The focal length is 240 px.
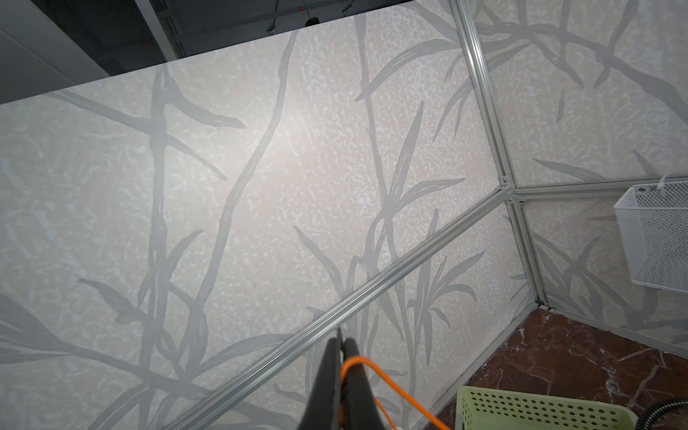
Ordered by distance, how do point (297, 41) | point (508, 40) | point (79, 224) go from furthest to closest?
point (508, 40)
point (297, 41)
point (79, 224)

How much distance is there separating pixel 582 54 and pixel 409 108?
36.6 cm

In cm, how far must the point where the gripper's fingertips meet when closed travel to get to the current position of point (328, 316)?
46.5

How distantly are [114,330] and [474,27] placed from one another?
3.394ft

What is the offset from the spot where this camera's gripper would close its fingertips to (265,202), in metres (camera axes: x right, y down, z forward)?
(-0.159, -0.072, 0.404)

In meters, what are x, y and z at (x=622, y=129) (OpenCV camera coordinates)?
(0.599, -0.169, 0.515)

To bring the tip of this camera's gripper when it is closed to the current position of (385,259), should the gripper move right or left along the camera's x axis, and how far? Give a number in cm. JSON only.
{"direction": "right", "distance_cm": 11.1}

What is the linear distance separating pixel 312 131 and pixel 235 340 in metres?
0.44

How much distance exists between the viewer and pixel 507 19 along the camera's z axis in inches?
23.58

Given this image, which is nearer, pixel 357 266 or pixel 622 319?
pixel 357 266

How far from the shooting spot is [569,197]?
0.65m

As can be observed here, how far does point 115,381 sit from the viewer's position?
40.9 centimetres

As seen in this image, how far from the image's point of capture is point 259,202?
0.49m

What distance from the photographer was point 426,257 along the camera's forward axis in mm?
619

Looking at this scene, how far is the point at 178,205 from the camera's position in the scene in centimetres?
43.8

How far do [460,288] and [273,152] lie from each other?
2.082 ft

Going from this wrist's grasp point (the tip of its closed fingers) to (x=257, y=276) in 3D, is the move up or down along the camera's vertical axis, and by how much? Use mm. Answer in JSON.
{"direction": "down", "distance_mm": 70}

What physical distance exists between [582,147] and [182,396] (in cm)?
100.6

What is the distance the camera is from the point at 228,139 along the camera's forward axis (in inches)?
18.28

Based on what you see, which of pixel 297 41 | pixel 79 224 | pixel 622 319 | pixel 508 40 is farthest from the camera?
pixel 622 319

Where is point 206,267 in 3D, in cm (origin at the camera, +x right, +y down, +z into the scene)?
(-26.0, 9.6, 46.0)

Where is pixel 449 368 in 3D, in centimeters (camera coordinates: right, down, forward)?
(31.4, 42.3, 70.5)

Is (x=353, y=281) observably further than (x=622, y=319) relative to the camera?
No

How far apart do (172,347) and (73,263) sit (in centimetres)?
20.2

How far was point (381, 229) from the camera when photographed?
0.61m

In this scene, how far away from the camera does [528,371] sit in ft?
2.08
